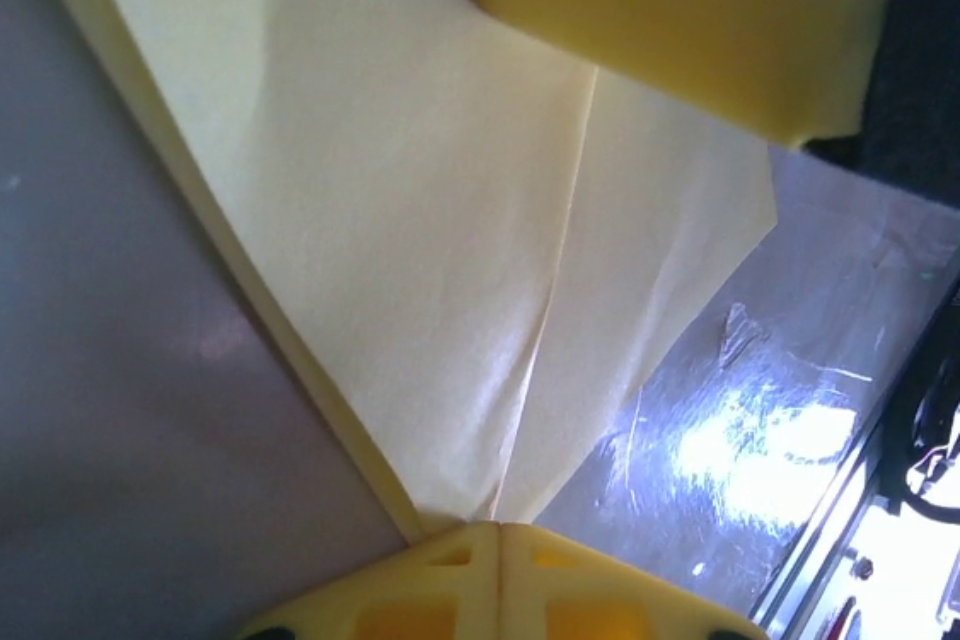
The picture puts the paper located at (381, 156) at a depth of 6.8 cm.
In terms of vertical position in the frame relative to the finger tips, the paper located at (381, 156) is further up.
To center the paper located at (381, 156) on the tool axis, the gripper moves 1.2 cm to the left and 5.6 cm up.
